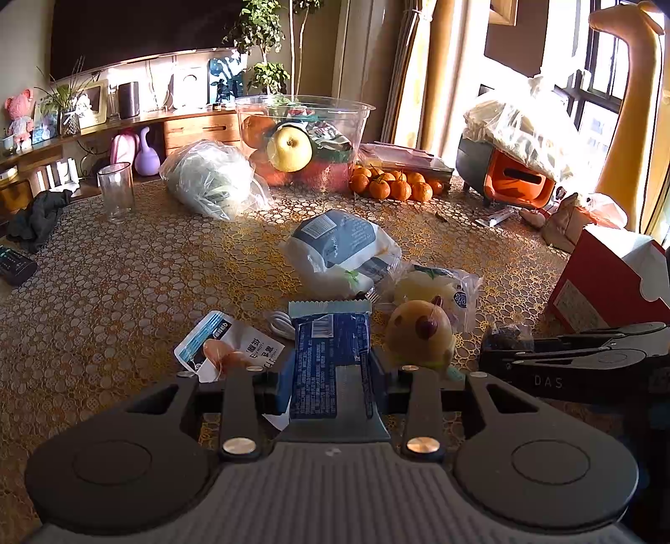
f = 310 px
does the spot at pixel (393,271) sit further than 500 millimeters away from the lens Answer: no
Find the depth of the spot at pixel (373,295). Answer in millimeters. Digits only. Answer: 275
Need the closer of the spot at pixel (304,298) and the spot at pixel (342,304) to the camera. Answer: spot at pixel (342,304)
